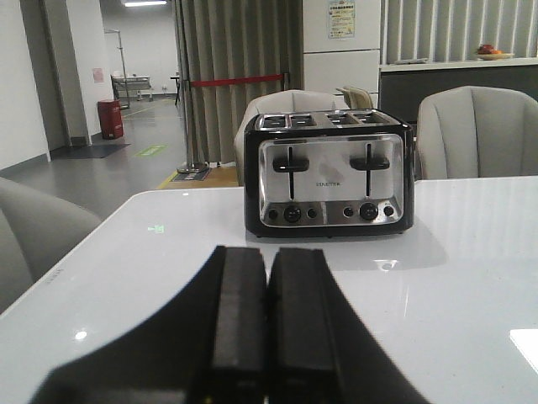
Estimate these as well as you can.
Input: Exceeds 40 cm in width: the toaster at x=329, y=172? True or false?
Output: false
